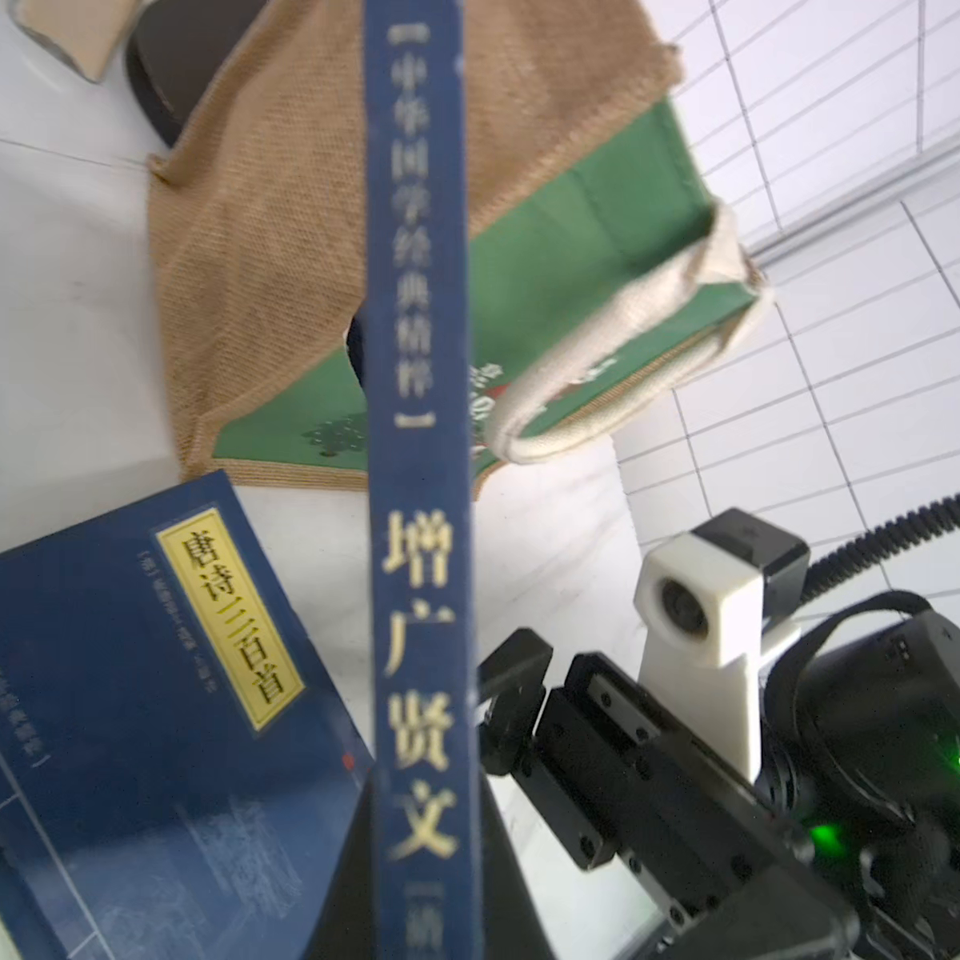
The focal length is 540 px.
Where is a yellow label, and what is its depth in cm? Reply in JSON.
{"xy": [198, 545], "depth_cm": 23.4}
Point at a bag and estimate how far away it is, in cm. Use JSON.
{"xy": [555, 231], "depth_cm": 16.7}
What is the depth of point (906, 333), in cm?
68.0
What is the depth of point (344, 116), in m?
0.197
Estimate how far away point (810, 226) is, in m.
0.742
